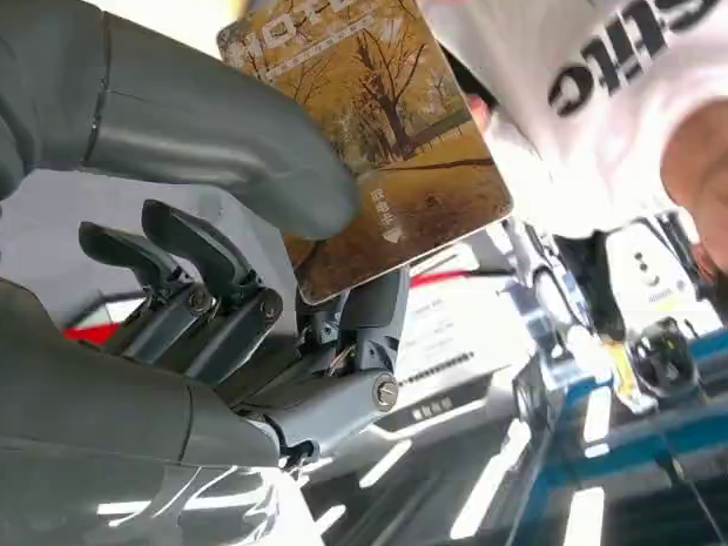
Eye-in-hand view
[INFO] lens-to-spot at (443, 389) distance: 7.73 metres
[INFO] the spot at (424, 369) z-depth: 7.83 metres
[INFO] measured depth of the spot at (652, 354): 1.93 metres
